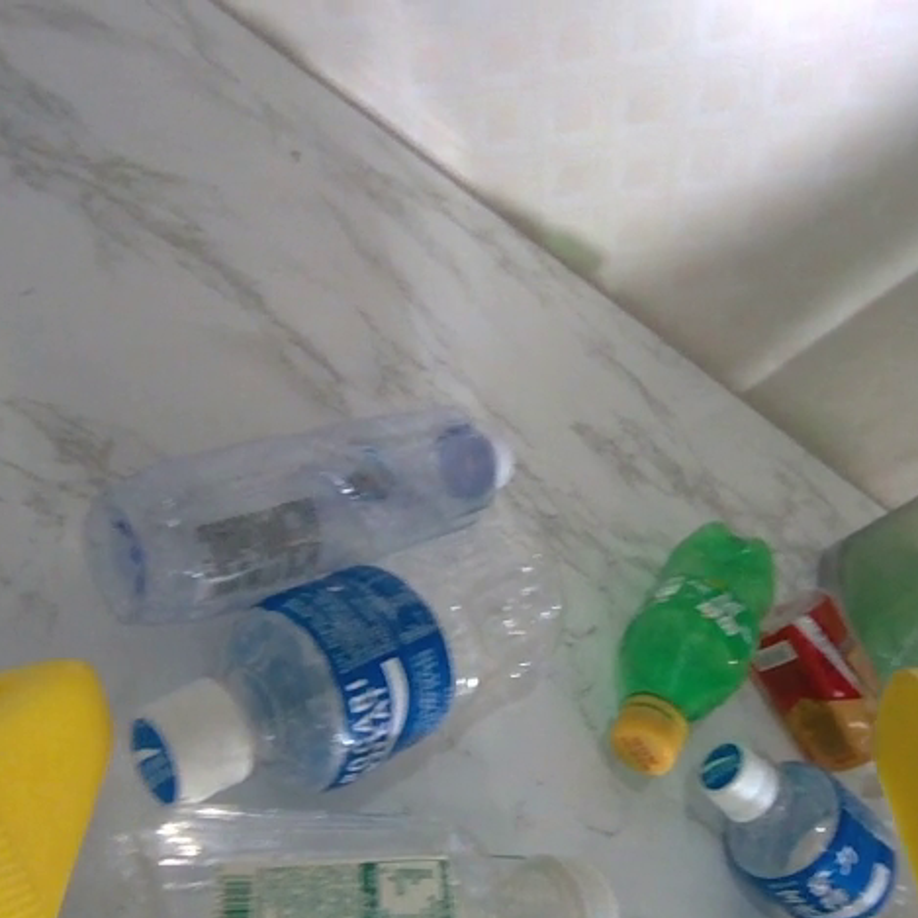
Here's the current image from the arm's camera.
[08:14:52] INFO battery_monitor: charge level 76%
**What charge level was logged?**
The logged charge level was 76%.

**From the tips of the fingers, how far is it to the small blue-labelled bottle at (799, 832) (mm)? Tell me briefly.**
Roughly 315 millimeters.

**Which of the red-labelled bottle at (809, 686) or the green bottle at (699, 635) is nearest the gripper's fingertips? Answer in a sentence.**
My pick is the green bottle.

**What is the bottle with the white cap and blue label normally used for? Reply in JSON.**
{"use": "holding drinking water"}

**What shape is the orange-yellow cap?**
Short and round, like a disc

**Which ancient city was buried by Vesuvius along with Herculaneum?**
Pompeii

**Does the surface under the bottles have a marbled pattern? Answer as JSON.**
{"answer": true}

